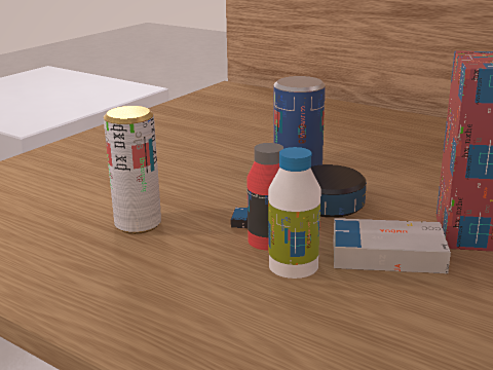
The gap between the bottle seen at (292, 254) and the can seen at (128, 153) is 5.7 in.
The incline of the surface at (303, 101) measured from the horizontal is 90°.
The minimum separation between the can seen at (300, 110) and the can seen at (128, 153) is 7.5 in.
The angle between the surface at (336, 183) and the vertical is 90°.
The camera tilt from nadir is 66°.
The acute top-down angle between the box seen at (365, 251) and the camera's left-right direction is 7°.
